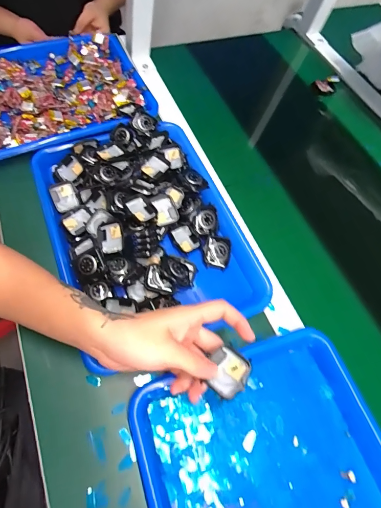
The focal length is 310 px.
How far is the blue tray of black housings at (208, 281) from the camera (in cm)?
45.1
